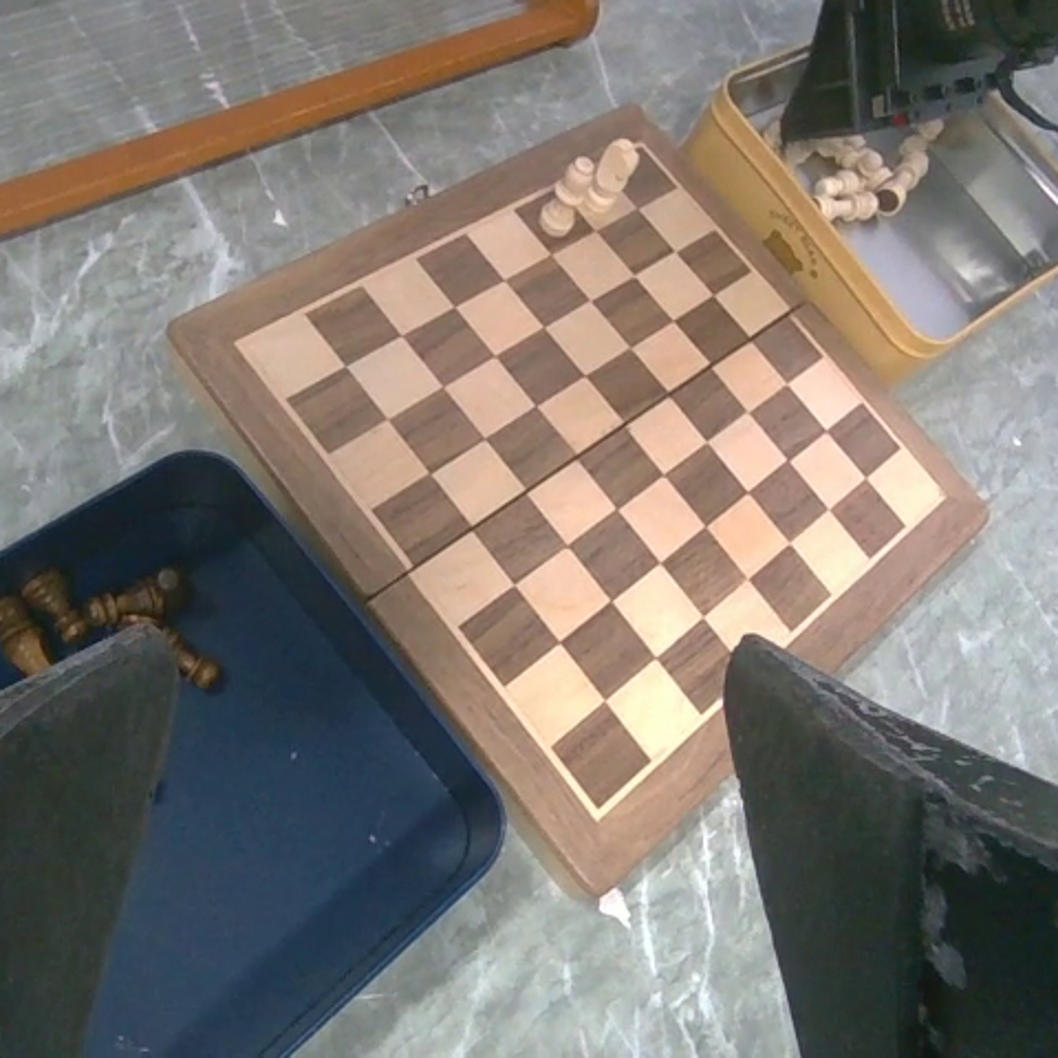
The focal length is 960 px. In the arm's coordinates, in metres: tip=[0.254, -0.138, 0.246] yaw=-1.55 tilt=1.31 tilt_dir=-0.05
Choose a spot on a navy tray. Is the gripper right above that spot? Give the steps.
Navy tray: at (327, 821)
Where the gripper would land: (298, 821)
Gap right in the image ≈ 0.011 m
Gap up in the image ≈ 0.001 m
Image right, in the arm's axes = (cos(yaw), sin(yaw)) = (cos(-1.55), sin(-1.55)) = (0.021, -1.000)
Image up, in the arm's axes = (-sin(yaw), cos(yaw)) = (1.000, 0.021)
Move = gap right × image right + gap up × image up = 0.011 × (0.021, -1.000) + 0.001 × (1.000, 0.021) = (0.001, -0.011) m
Goal = tip + move = (0.254, -0.138) + (0.001, -0.011) = (0.255, -0.149) m
Length of the move = √(0.001² + (-0.011)²) = 0.011 m
Lined up (within 0.02 m)? 0.011 < 0.02, so yes
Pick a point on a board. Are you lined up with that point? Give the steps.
Board: at (600, 463)
Where the gripper would land: (298, 821)
Gap right in the image ≈ 0.117 m
Gap up in the image ≈ 0.156 m
Image right, in the arm's axes = (cos(yaw), sin(yaw)) = (cos(-1.55), sin(-1.55)) = (0.021, -1.000)
Image up, in the arm's axes = (-sin(yaw), cos(yaw)) = (1.000, 0.021)
Move = gap right × image right + gap up × image up = 0.117 × (0.021, -1.000) + 0.156 × (1.000, 0.021) = (0.158, -0.114) m
Goal = tip + move = (0.254, -0.138) + (0.158, -0.114) = (0.412, -0.252) m
Length of the move = √(0.158² + (-0.114)²) = 0.195 m
Lined up (within 0.02 m)? 0.195 ≥ 0.02, so no
